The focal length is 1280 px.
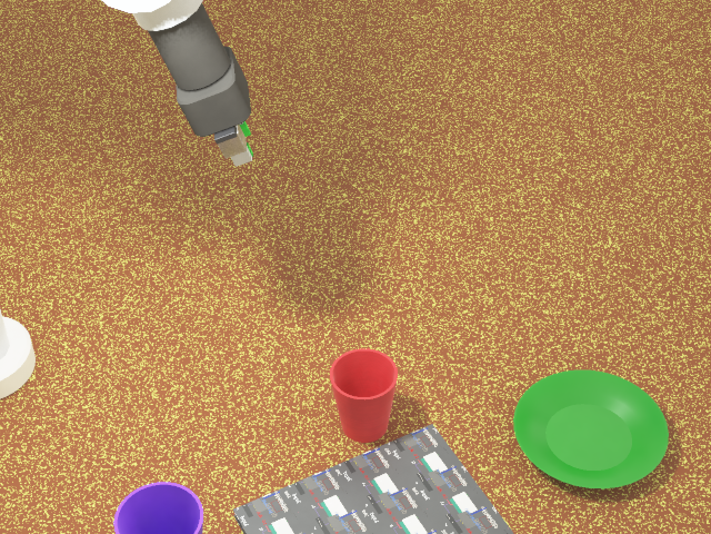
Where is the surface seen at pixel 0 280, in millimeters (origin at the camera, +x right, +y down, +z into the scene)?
(-436, 17, 1566)

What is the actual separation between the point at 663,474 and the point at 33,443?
2.193 feet

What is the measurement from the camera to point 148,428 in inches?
54.79

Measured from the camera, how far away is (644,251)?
1582mm

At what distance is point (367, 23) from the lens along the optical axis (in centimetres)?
196.5

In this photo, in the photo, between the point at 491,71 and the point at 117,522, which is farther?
the point at 491,71

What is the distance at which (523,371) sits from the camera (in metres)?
1.44

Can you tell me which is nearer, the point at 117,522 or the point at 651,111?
the point at 117,522

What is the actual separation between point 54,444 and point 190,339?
0.664 feet

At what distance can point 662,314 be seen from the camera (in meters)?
1.50

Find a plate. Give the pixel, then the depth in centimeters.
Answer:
[590, 428], 137.6 centimeters

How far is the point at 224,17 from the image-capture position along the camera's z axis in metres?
1.99

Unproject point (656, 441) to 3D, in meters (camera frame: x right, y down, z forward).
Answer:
(0.314, 0.182, 1.348)

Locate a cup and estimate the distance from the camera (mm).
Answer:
[363, 382], 1383 mm

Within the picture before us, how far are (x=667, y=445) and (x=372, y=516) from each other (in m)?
0.32

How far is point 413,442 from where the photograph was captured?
135.8 centimetres

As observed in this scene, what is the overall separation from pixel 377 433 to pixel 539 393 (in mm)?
184

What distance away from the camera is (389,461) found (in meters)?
1.34
